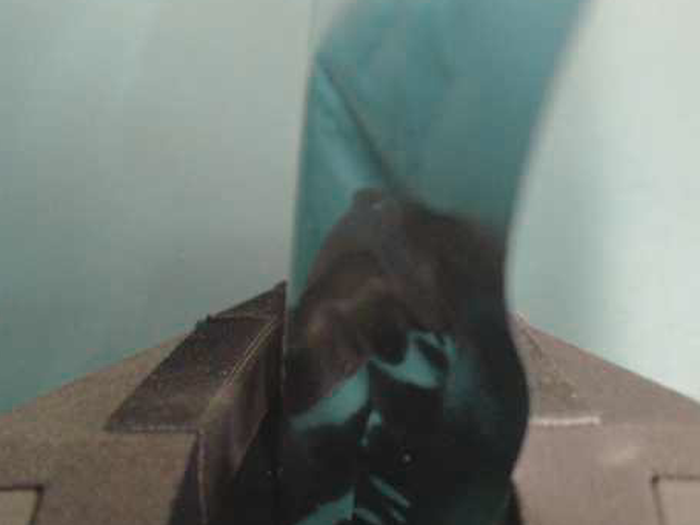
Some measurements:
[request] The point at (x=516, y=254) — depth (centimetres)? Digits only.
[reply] 21.6
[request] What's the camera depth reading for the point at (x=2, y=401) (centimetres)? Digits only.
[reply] 17.8
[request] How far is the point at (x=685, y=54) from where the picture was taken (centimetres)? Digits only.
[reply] 25.5
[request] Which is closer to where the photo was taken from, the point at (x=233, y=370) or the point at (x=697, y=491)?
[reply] point at (x=697, y=491)
